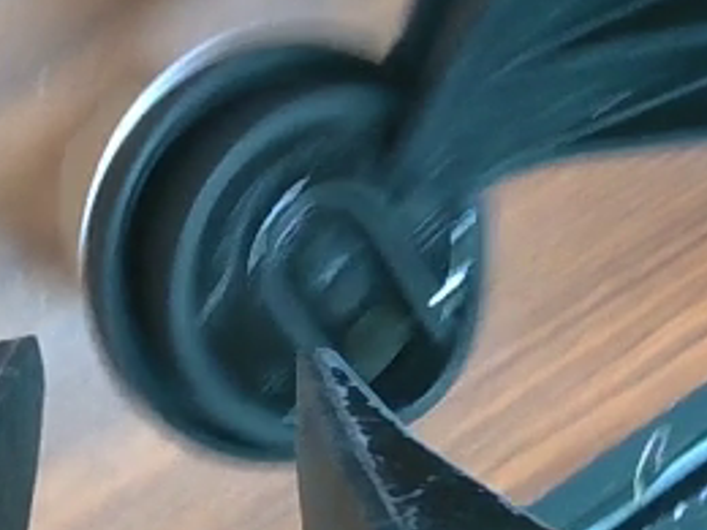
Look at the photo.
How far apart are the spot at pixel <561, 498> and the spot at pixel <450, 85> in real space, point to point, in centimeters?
Looks like 24.4 cm.

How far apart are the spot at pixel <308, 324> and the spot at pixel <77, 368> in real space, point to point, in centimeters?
Looks like 11.6 cm.

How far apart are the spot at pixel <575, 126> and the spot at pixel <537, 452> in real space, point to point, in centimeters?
Looks like 21.1 cm.

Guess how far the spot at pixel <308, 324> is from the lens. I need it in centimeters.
The camera is 20.8 cm from the spot at pixel <308, 324>.

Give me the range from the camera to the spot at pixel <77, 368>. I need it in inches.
Somewhere near 11.8 in.

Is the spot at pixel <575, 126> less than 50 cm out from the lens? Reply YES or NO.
YES

